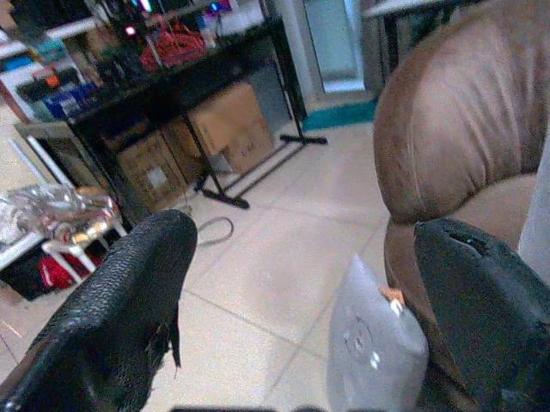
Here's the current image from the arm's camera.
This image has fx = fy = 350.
Which one is less deep in the scene, the point at 33,73 or the point at 534,143?
(a) the point at 534,143 (b) the point at 33,73
-> (a) the point at 534,143
What's the z-distance of the point at 457,68 from the camera?
(a) 71.7 cm (b) 108.0 cm
-> (a) 71.7 cm
Distance from the point at 33,73 to the point at 457,68?
(a) 105.8 cm (b) 184.3 cm
-> (b) 184.3 cm
Which object, the point at 469,235 or the point at 512,146, has more distance to the camera?
(a) the point at 512,146 (b) the point at 469,235
-> (a) the point at 512,146
Tell me the distance from the camera to the point at 105,213.
(a) 147.4 cm (b) 103.9 cm (c) 73.2 cm
-> (a) 147.4 cm
Checking: how far is the point at 467,363 from my camera right now?
(a) 7.9 cm (b) 11.8 cm
-> (a) 7.9 cm
How far do you reckon the point at 469,235 is from the point at 105,213?
(a) 338.3 cm (b) 715.1 cm (c) 160.1 cm
-> (c) 160.1 cm
